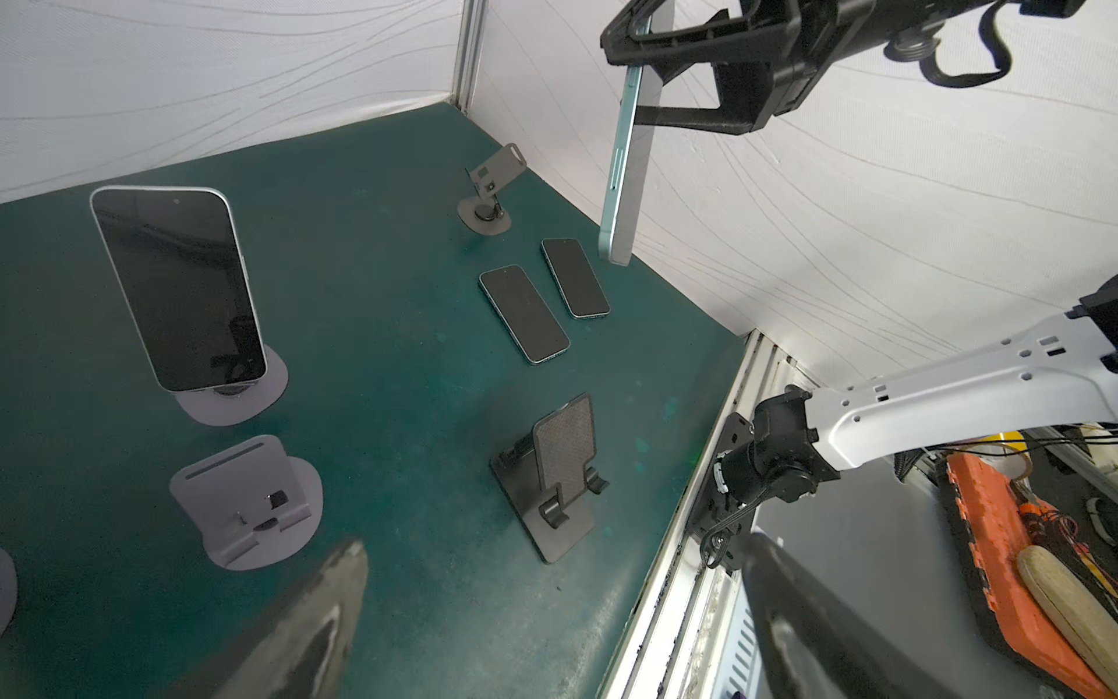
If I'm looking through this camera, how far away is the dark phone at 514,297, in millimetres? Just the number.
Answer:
542
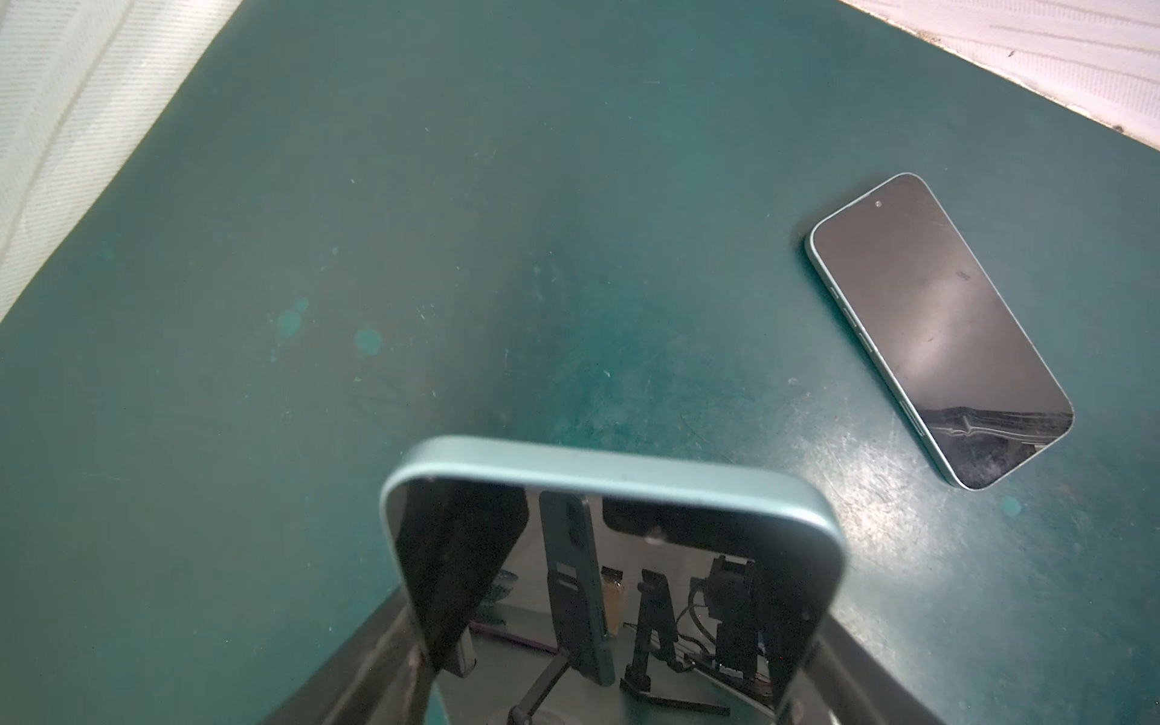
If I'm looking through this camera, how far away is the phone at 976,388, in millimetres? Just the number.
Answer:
206
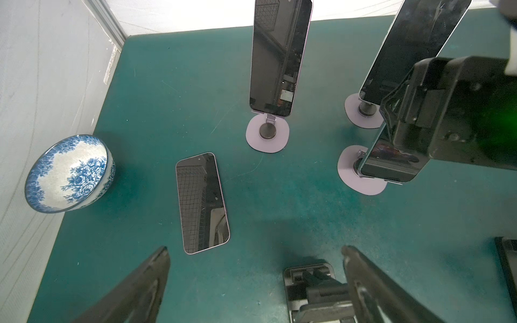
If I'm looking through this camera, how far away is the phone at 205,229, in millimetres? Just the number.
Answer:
277
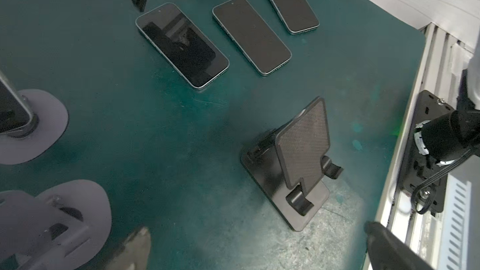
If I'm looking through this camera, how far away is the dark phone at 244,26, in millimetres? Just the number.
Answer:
381
